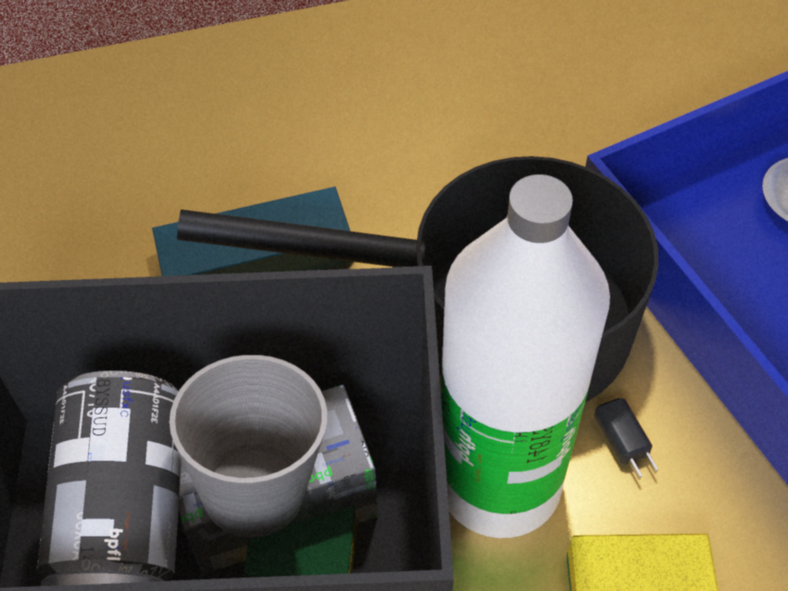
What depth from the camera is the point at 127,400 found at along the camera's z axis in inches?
26.24

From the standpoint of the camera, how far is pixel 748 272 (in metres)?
0.89

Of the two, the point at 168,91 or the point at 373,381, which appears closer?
the point at 373,381

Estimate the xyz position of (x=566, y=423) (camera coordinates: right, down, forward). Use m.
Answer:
(0.101, 0.075, 0.659)

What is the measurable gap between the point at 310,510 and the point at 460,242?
0.871 feet

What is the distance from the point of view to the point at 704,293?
79.5cm

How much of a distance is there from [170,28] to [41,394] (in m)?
1.57

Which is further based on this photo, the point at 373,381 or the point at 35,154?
the point at 35,154

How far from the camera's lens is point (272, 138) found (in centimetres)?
98.5

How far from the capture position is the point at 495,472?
692 millimetres

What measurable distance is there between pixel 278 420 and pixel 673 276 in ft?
1.03

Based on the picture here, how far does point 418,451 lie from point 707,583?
21.5 centimetres

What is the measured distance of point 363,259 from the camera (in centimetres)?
79.6

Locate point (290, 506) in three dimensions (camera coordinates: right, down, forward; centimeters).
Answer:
(-6.1, 12.4, 66.5)

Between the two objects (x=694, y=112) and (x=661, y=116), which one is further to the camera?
(x=661, y=116)

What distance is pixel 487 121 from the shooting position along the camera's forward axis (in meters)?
0.99

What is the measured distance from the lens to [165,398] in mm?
682
